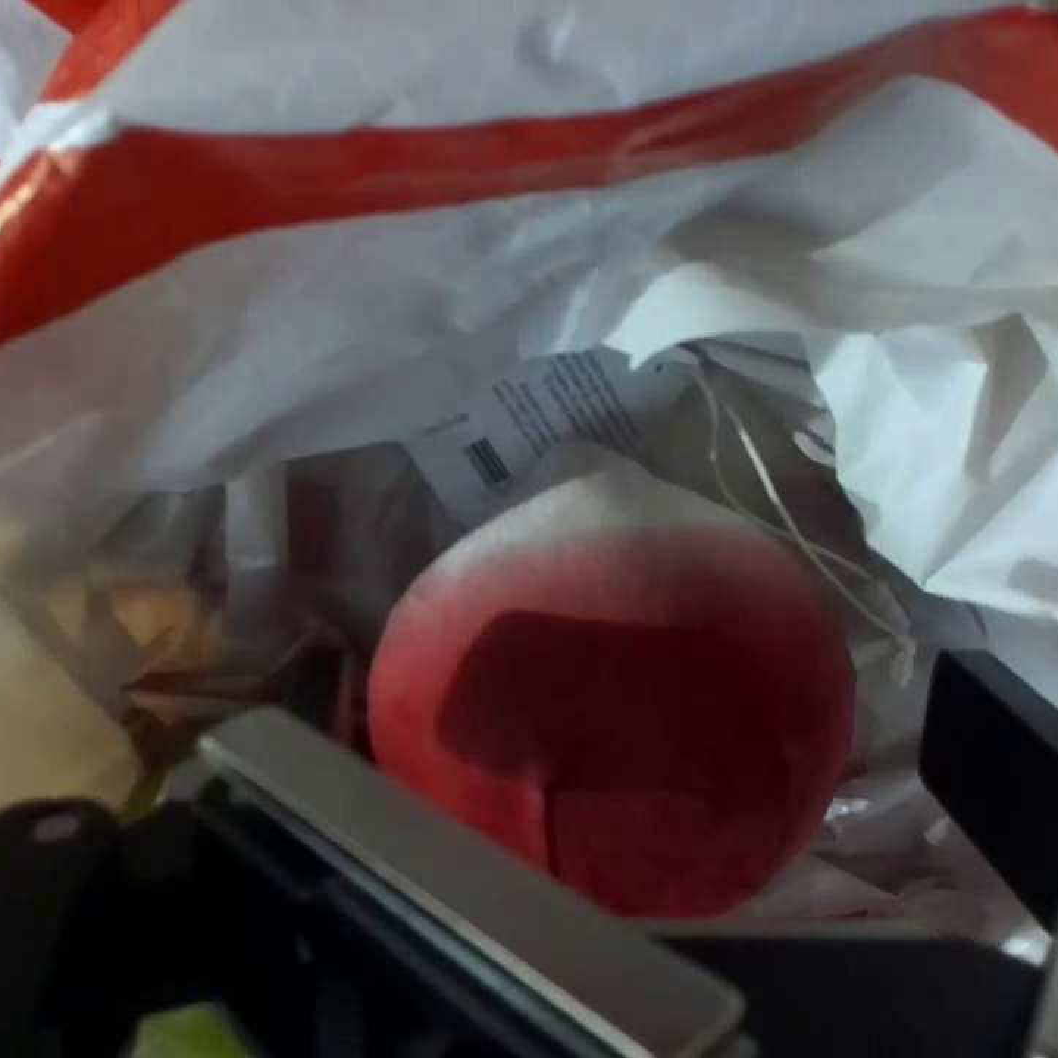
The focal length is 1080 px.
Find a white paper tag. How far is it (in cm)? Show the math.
Pixel: (567, 398)
Endpoints: (425, 477), (668, 366)
Apparent size = sqrt((668 - 425)**2 + (477 - 366)**2) = 267 px
Physical size ~ 4.8 cm
Depth = focal length * physical size / apparent size = 1080 * 4.8 / 267 = 19.4 cm
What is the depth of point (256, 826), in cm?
10.5
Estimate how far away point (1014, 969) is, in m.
0.09
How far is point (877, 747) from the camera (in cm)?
22.3
